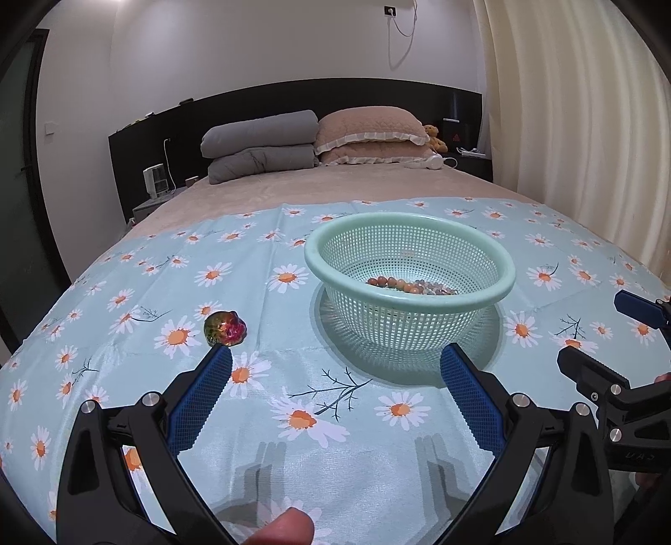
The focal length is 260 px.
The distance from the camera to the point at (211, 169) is 1.200 m.
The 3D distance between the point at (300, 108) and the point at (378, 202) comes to 1.275 m.
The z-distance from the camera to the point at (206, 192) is 1.004 m.
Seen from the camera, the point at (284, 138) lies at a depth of 1.197 m.
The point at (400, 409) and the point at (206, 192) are 1.133 m apart.
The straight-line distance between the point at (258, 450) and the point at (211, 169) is 1.396 m.
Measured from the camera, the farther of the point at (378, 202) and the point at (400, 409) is the point at (378, 202).
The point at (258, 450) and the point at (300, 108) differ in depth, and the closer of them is the point at (258, 450).
